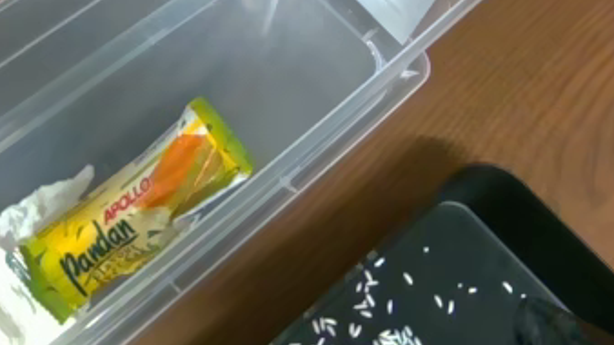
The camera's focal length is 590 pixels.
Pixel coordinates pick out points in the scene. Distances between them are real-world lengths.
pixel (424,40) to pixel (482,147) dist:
12 centimeters
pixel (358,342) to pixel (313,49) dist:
17 centimeters
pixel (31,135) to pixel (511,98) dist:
29 centimeters
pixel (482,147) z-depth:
38 centimeters
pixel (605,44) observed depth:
42 centimeters
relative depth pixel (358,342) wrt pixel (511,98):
-8 centimeters
